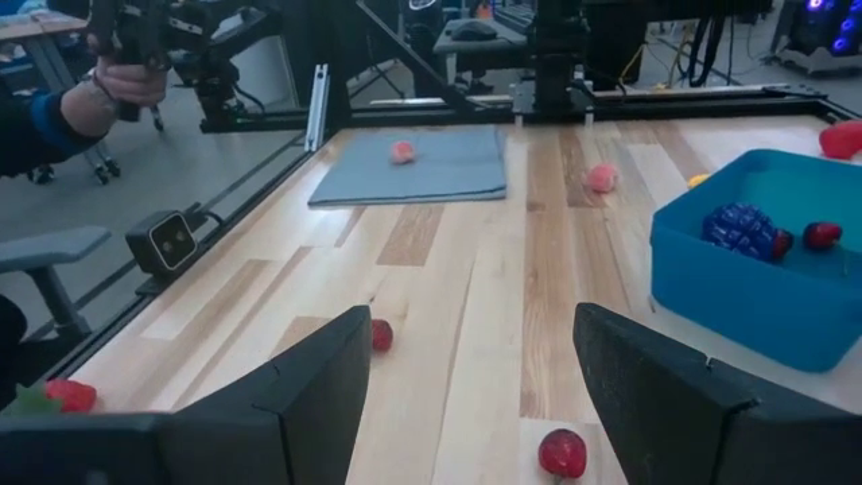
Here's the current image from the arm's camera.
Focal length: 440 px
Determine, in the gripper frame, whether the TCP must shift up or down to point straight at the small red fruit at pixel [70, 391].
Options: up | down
down
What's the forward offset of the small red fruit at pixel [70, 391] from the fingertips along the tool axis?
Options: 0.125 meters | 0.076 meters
0.125 meters
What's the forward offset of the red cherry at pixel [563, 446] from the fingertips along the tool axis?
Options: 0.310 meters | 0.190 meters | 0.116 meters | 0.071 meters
0.071 meters
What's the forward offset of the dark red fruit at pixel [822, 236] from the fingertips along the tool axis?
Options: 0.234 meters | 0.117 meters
0.234 meters
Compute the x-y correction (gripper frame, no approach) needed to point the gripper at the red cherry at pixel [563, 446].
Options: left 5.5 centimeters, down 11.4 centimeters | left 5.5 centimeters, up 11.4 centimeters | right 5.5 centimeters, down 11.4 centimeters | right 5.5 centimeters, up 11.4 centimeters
right 5.5 centimeters, down 11.4 centimeters
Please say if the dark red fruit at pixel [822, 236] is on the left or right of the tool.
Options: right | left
right
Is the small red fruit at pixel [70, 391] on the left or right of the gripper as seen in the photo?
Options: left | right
left
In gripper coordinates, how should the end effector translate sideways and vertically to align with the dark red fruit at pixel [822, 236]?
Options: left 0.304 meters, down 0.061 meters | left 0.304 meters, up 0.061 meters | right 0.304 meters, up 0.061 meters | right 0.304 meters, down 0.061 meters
right 0.304 meters, down 0.061 meters
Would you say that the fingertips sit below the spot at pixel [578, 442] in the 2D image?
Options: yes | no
no
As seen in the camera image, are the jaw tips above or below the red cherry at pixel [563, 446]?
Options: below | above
above
